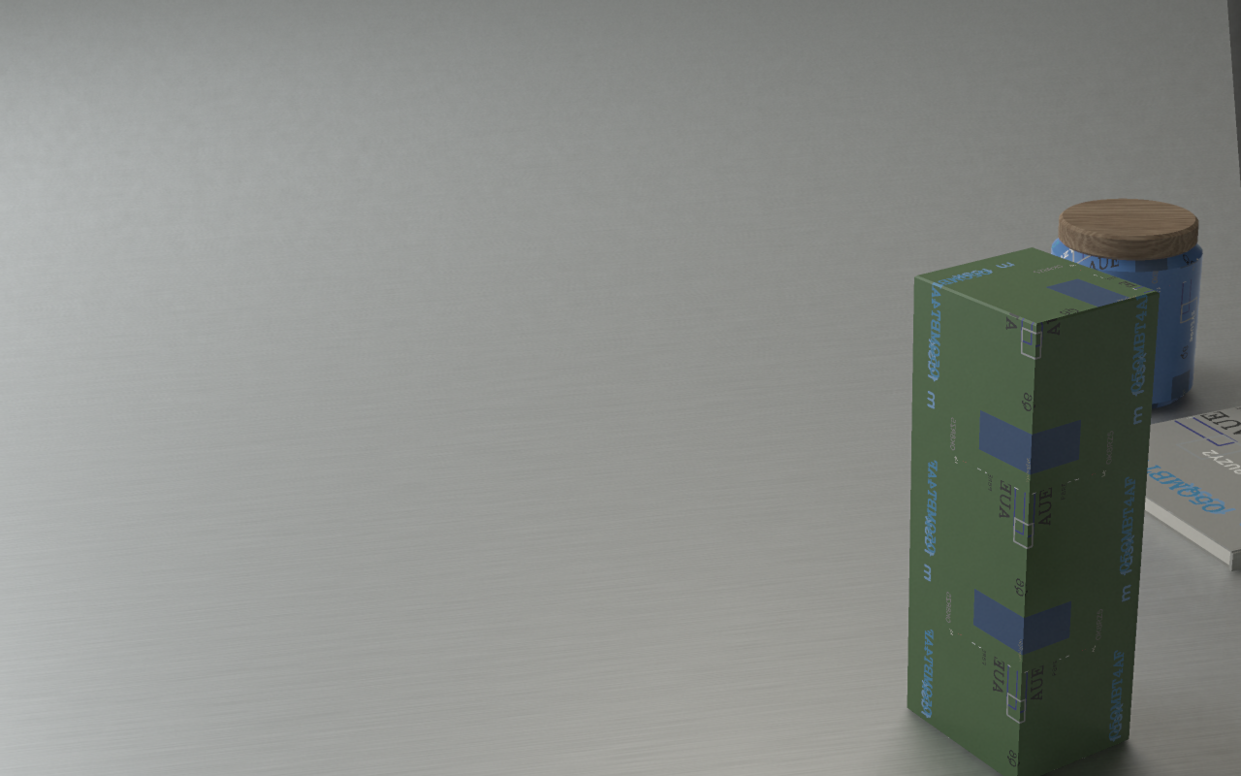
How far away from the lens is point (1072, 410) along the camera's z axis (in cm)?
69.6

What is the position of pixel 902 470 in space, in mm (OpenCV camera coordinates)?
(157, 46, 1033)

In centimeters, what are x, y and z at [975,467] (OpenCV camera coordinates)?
(13.9, 3.1, 72.3)

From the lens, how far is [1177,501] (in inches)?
37.74

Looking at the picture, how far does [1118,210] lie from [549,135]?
78.6 cm

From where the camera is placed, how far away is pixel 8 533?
100.9 cm

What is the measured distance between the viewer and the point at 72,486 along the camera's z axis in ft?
3.487

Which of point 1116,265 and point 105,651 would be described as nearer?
point 105,651

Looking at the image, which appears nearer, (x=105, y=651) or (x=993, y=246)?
(x=105, y=651)

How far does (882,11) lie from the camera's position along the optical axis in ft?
7.554

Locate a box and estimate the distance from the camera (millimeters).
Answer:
(1028, 505), 700 millimeters

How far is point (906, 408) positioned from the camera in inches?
43.94

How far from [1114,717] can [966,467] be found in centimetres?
13.0

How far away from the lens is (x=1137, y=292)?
2.297ft

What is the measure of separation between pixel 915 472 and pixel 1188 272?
38.7cm

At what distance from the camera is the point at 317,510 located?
101.8 centimetres

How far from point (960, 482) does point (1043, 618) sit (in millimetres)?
62

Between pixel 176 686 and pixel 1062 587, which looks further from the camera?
pixel 176 686
